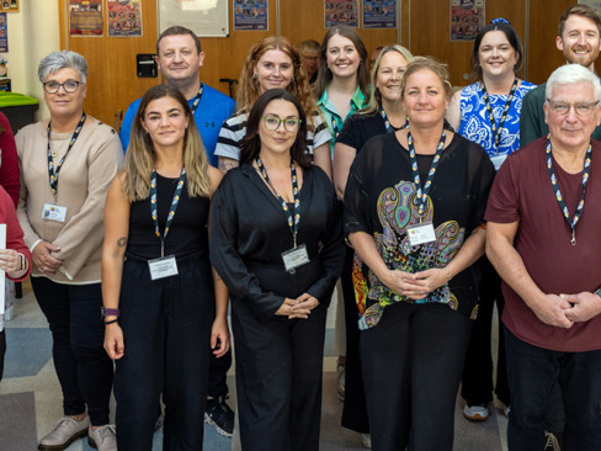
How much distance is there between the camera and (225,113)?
4.05m

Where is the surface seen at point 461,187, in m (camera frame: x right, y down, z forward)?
(0.52, -0.12, 3.03)

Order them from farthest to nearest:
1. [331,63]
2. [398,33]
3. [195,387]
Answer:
[398,33], [331,63], [195,387]

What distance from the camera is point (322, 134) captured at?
147 inches

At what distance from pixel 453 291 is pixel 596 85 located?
802mm

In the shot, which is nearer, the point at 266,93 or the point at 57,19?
the point at 266,93

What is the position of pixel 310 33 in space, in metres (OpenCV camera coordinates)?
(0.10, -1.78, 8.91)

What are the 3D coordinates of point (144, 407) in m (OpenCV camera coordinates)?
(-0.53, 0.62, 3.32)

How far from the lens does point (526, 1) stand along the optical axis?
878 centimetres

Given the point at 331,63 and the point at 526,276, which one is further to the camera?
the point at 331,63

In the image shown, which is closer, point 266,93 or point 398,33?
point 266,93

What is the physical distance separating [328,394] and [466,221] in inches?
64.3

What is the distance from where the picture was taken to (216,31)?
8.94 m

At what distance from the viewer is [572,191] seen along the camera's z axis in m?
2.84

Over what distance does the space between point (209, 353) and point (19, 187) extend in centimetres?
100

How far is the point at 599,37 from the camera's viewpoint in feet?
12.3

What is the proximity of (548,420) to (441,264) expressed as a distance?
62 cm

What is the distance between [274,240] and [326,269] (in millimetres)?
243

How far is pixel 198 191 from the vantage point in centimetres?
323

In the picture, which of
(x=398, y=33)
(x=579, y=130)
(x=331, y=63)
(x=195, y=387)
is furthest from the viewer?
(x=398, y=33)

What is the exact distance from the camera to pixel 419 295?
3.02 metres

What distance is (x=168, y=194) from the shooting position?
3243mm

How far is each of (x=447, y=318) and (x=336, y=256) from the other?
0.44 m
